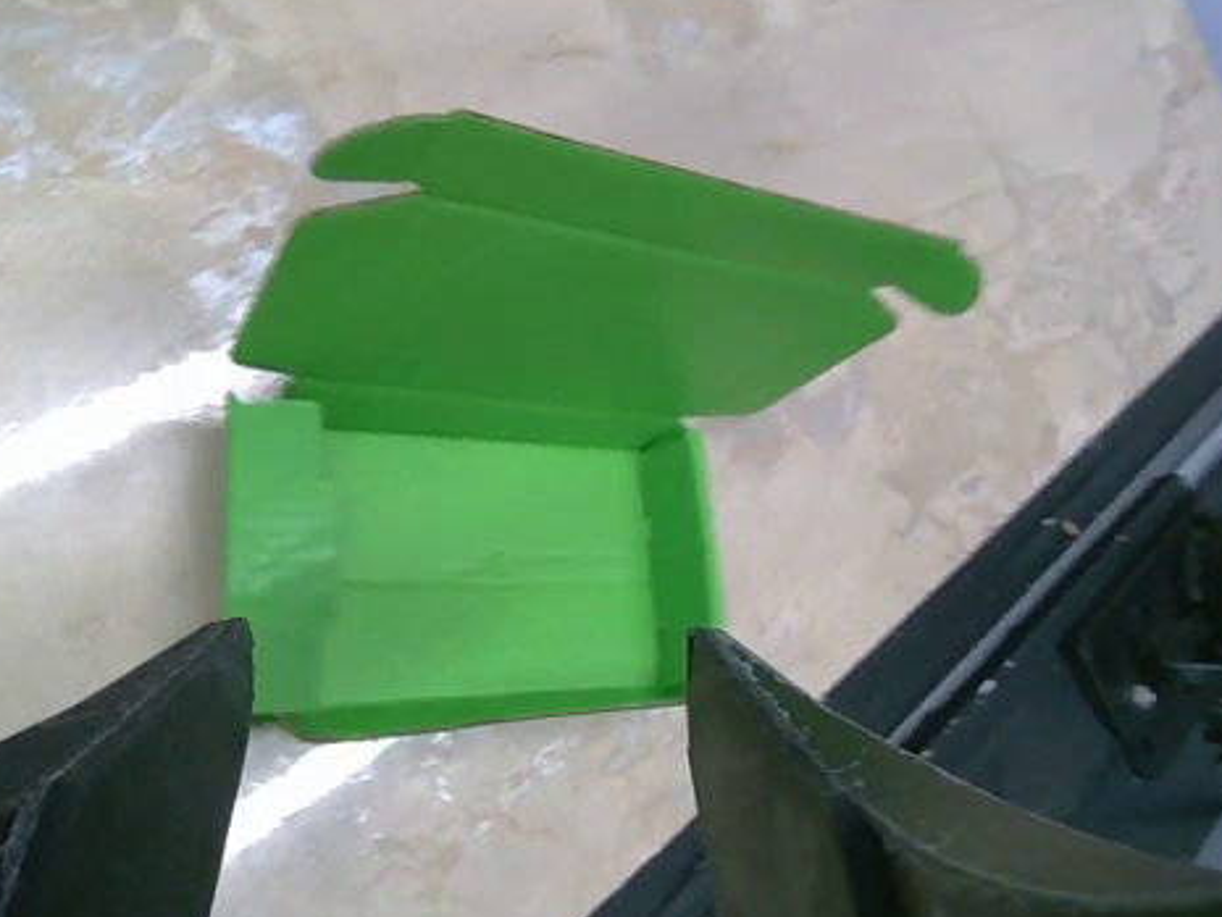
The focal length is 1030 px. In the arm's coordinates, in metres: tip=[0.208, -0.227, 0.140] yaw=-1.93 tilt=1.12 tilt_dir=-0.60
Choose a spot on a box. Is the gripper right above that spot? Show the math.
Box: pixel (471, 529)
Spot straight below the gripper: (283, 672)
Gap right in the image ≈ 0.059 m
Gap up in the image ≈ 0.042 m
Image right, in the arm's axes = (cos(yaw), sin(yaw)) = (cos(-1.93), sin(-1.93)) = (-0.352, -0.936)
Image up, in the arm's axes = (-sin(yaw), cos(yaw)) = (0.936, -0.352)
Move = gap right * image right + gap up * image up = 0.059 * (-0.352, -0.936) + 0.042 * (0.936, -0.352) = (0.019, -0.070) m
Goal = tip + move = (0.208, -0.227) + (0.019, -0.070) = (0.227, -0.297) m
Length of the move = sqrt(0.019^2 + (-0.070)^2) = 0.073 m
Lined up (within 0.02 m)? 0.073 >= 0.02, so no
